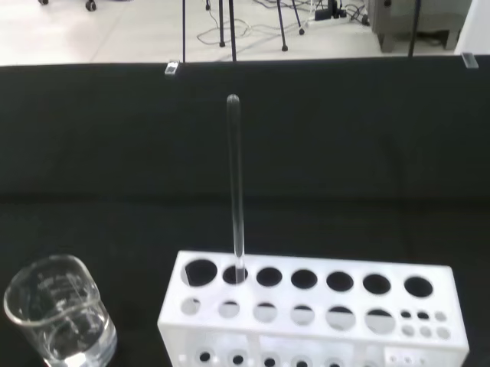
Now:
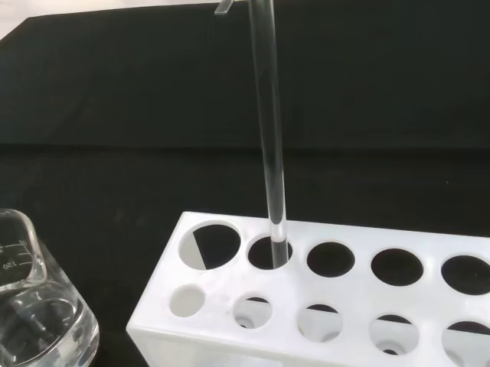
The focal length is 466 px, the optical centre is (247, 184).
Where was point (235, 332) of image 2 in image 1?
[220, 321]
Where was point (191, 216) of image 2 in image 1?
[184, 254]
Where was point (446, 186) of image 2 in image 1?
[338, 222]
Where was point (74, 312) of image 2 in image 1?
[103, 320]
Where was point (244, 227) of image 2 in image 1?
[218, 260]
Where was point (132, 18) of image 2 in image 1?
[92, 76]
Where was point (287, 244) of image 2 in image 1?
[244, 269]
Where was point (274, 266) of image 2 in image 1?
[236, 282]
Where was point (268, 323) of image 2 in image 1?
[238, 315]
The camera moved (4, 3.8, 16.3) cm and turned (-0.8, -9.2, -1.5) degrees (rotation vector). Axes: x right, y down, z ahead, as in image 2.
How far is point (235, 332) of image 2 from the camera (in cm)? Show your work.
Same point in image 1: (220, 321)
Lens distortion: small
Corrected for the turn = (220, 321) rotated by (0.8, 9.2, 1.5) degrees = (291, 315)
Shift in x = 291 − 235 = 56 px
Pixels from centre = 291 − 247 = 44 px
Depth = (focal length × move right − pixels from centre × move ahead) ÷ shift = (466 × 4 − 44 × 16.3) ÷ 56 = (1864 − 717.2) ÷ 56 = 1146.8 ÷ 56 = 20.5 cm
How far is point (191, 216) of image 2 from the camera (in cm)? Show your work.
Same point in image 1: (184, 254)
Lens distortion: small
Corrected for the turn = (184, 254) rotated by (0.8, 9.2, 1.5) degrees = (258, 246)
Shift in x = 258 − 191 = 67 px
Pixels from centre = 258 − 247 = 11 px
Depth = (focal length × move right − pixels from centre × move ahead) ÷ shift = (466 × 4 − 11 × 16.3) ÷ 67 = (1864 − 179.3) ÷ 67 = 1684.7 ÷ 67 = 25.1 cm
